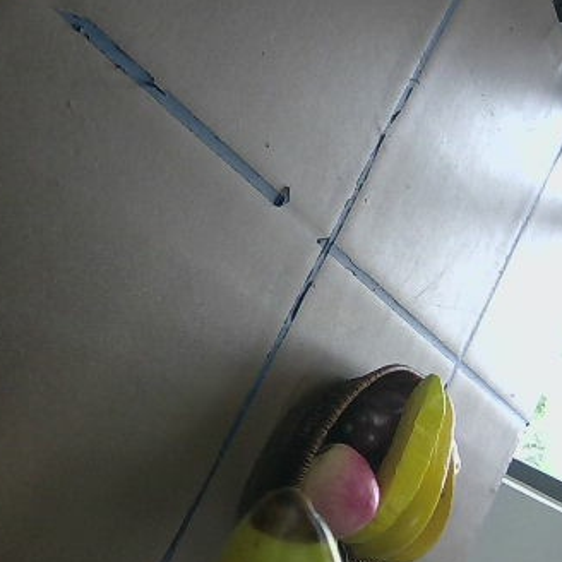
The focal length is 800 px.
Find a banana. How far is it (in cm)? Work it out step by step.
Location: (410, 454)
Opposite edges: (369, 542), (441, 381)
Size in the image = √((441 − 369)² + (542 − 381)²) = 176 px
Physical size ≈ 17.0 cm
Distance from the camera = focal length × physical size / size in the image = 800 × 17.0 / 176 = 77.3 cm
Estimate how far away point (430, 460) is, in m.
0.770
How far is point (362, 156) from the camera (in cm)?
70.8
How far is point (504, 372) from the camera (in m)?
1.161
